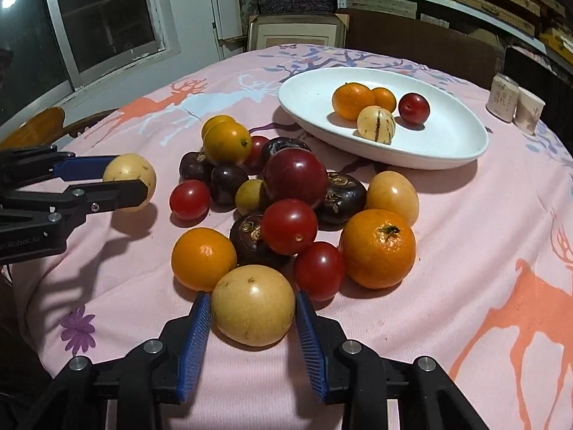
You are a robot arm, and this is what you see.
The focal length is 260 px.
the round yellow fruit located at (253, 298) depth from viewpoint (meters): 0.11
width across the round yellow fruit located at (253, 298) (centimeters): 4
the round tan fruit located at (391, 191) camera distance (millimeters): 147
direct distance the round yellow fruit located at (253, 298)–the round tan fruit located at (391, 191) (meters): 0.11
